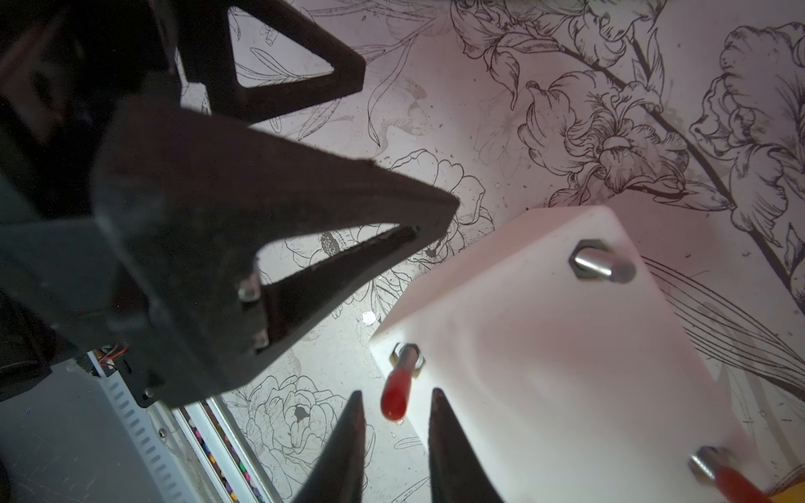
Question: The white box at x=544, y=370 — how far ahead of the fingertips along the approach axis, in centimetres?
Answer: Close to 1.5 centimetres.

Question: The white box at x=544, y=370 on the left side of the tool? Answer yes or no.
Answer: No

